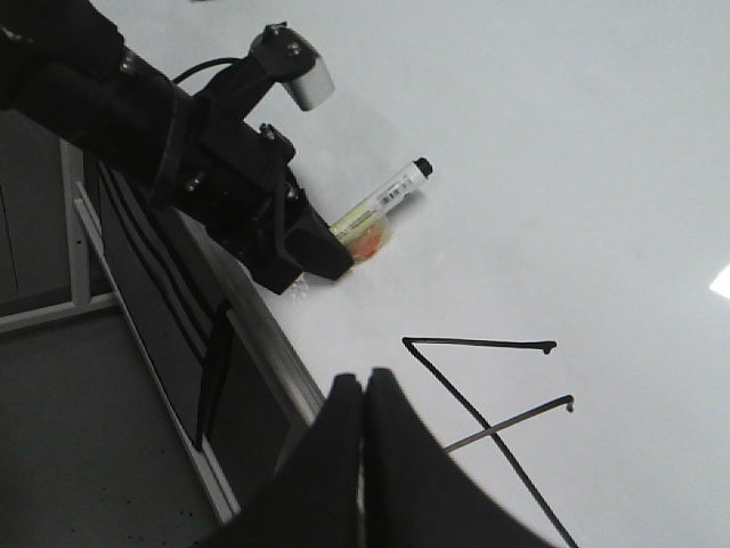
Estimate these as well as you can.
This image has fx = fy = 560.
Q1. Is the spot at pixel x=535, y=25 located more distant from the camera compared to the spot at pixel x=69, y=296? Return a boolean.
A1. False

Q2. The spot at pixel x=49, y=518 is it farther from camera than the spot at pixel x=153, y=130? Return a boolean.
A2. True

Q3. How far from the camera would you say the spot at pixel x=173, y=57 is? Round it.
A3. ~0.55 m

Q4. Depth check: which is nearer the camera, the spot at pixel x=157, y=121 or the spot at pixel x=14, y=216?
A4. The spot at pixel x=157, y=121

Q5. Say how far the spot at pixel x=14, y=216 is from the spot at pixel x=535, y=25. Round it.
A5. ~1.03 m

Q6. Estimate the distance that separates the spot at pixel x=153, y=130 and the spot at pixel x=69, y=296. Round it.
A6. ~1.16 m

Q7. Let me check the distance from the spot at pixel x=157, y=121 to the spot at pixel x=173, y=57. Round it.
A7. ~0.31 m

